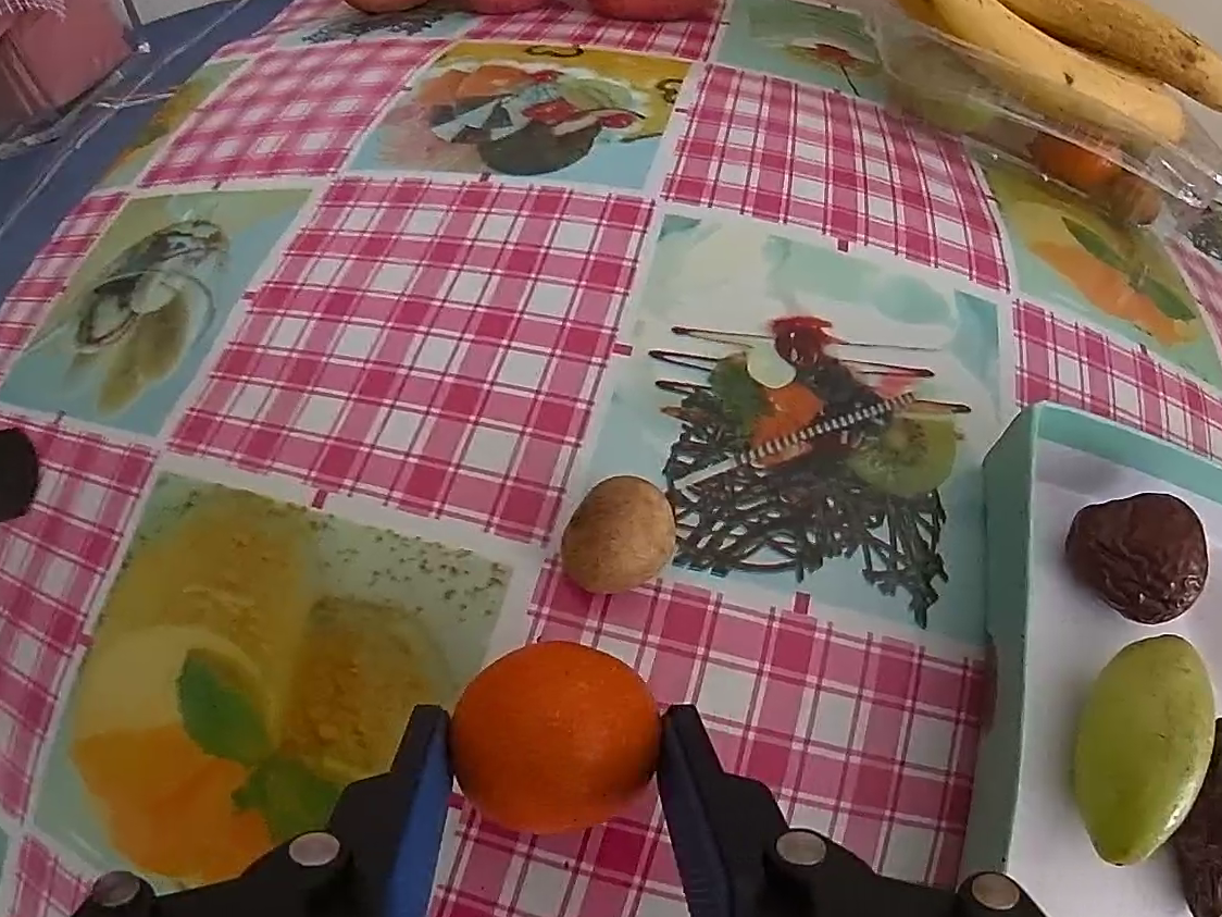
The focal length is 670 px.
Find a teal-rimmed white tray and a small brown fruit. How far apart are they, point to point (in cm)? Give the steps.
Teal-rimmed white tray: at (1013, 567), depth ≈ 12.1 cm
Small brown fruit: at (615, 531), depth ≈ 13.6 cm
Difference across the image ≈ 8.9 cm
Depth difference = 13.6 − 12.1 = 1.5 cm
Total distance = √(difference across the image² + depth difference²) = √(8.9² + 1.5²) = 9.0 cm
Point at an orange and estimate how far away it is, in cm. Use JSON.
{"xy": [557, 734], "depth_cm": 10.6}
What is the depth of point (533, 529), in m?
0.157
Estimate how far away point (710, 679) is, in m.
0.141
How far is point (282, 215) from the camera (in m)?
0.209
